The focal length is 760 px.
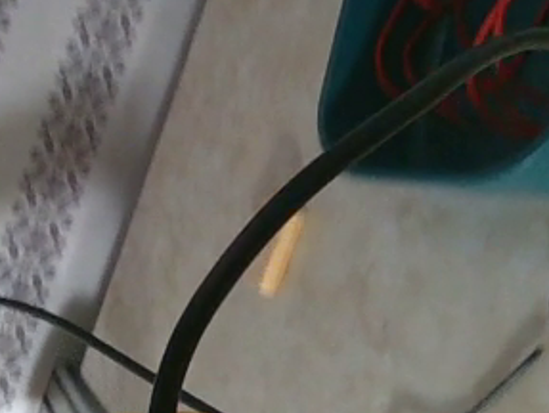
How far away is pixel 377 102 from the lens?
447 millimetres

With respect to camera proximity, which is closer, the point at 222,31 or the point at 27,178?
the point at 222,31

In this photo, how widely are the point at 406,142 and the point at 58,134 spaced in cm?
44.4

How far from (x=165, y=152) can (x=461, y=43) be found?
1.200 feet

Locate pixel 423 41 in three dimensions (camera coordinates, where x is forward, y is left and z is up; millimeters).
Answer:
(459, -86, 98)

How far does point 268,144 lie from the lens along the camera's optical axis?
0.593 meters

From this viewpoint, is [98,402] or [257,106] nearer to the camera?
[257,106]

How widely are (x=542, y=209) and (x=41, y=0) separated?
54.9cm

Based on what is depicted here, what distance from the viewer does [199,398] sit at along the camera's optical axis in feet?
1.879

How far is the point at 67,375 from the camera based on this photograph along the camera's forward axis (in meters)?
0.784

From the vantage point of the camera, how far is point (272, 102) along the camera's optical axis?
0.604 m

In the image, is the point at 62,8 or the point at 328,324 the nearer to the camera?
the point at 328,324

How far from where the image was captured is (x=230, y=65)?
26.71 inches

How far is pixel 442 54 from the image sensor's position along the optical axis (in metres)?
0.455

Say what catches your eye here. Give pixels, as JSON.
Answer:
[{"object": "black strand", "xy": [305, 176]}]

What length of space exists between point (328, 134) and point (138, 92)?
1.428 ft

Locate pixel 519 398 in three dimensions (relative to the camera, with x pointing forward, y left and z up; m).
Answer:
(0.367, -0.109, -0.087)

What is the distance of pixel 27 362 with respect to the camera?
809mm
